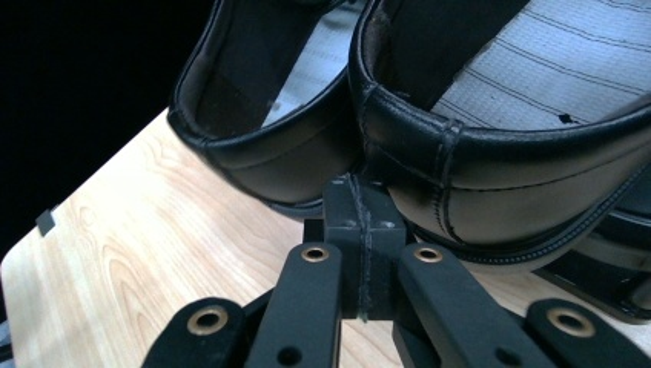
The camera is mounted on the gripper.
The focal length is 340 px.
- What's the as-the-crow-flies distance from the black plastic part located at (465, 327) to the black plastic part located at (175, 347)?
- The black plastic part located at (465, 327) and the black plastic part located at (175, 347) sit about 5.5 cm from each other.
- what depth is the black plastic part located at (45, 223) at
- The distance from the camera to the black plastic part located at (45, 223) is 44.7 cm.
